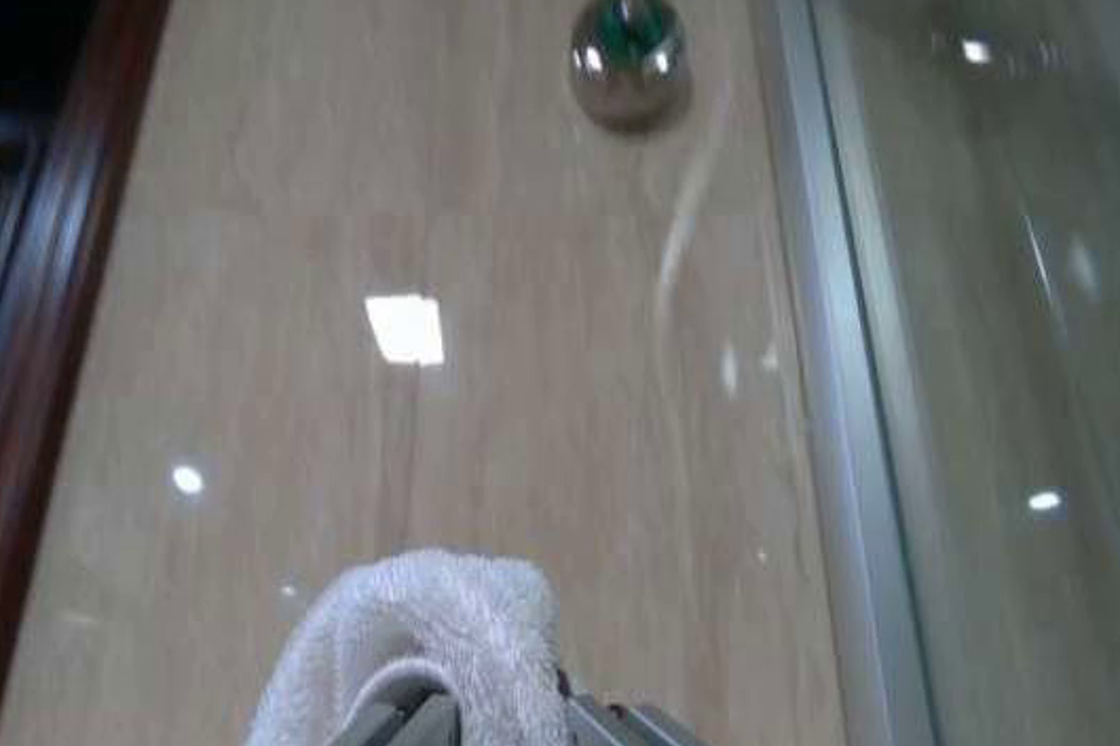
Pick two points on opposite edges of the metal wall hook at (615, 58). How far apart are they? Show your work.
True size ≈ 8.2 cm
Endpoints: (571, 63), (683, 52)
Size in the image = √((683 - 571)² + (63 - 52)²) = 113 px
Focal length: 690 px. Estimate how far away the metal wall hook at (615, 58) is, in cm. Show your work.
Distance = focal length × true size / size in the image = 690 × 8.2 / 113 = 50.1 cm
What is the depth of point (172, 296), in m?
0.506
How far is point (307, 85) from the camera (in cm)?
56.3
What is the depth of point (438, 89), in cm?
55.0
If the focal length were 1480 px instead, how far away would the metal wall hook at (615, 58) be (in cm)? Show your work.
Distance = focal length × true size / size in the image = 1480 × 8.2 / 113 = 107.4 cm
